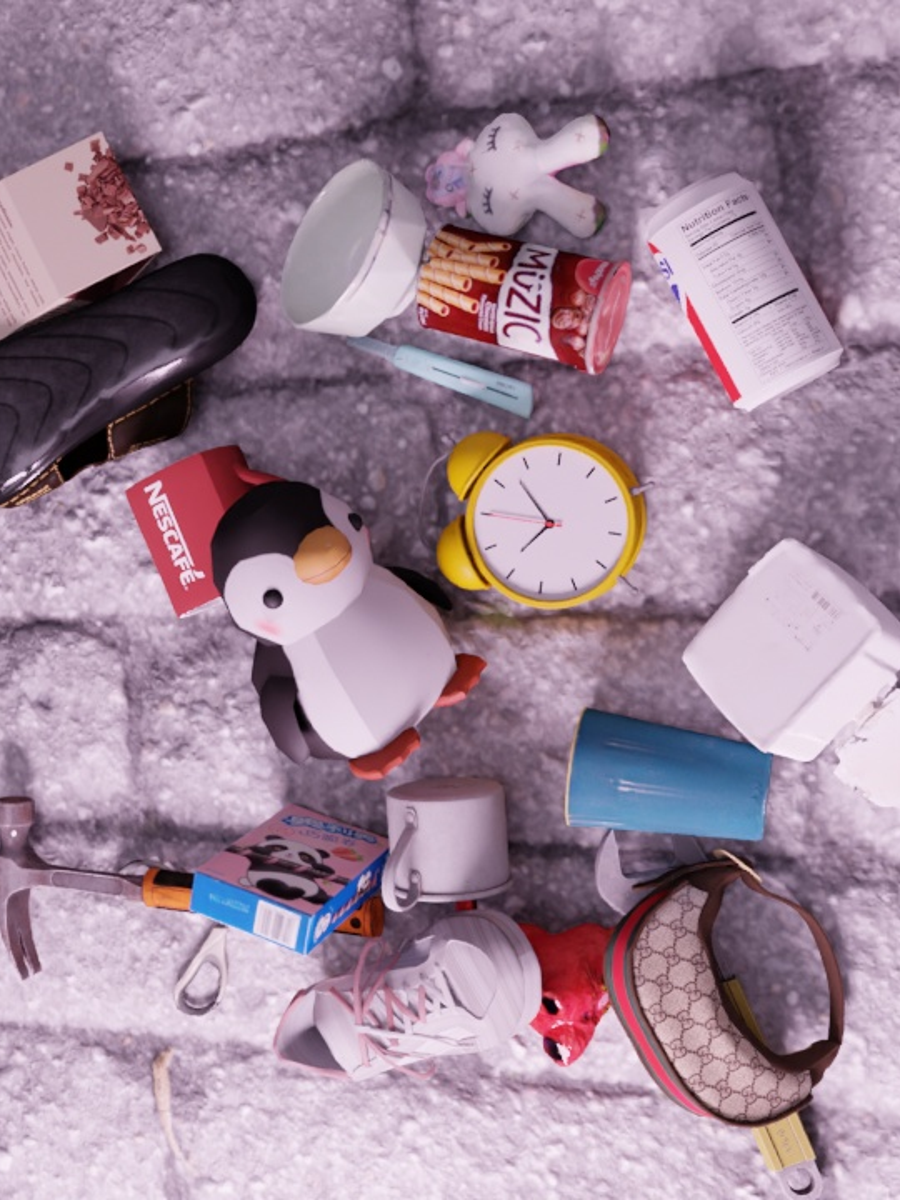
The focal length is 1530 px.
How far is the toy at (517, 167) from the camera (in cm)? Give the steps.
Edges: (428, 198), (597, 198)
Real size ≈ 10.8 cm
Size in pixels = 597 - 428 = 169 px
Distance from the camera = focal length * real size / size in pixels = 1530 * 10.8 / 169 = 97.8 cm
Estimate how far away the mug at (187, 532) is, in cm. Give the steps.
Edges: (143, 539), (283, 480)
Real size ≈ 10.6 cm
Size in pixels = sqrt((283 - 143)^2 + (539 - 480)^2) = 152 px
Distance from the camera = focal length * real size / size in pixels = 1530 * 10.6 / 152 = 106.7 cm
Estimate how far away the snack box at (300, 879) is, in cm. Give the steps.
Edges: (215, 853), (358, 909)
Real size ≈ 10.4 cm
Size in pixels = sqrt((358 - 215)^2 + (909 - 853)^2) = 154 px
Distance from the camera = focal length * real size / size in pixels = 1530 * 10.4 / 154 = 103.3 cm
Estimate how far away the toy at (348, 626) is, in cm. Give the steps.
Edges: (211, 543), (418, 746)
Real size ≈ 18.9 cm
Size in pixels = sqrt((418 - 211)^2 + (746 - 543)^2) = 290 px
Distance from the camera = focal length * real size / size in pixels = 1530 * 18.9 / 290 = 99.7 cm
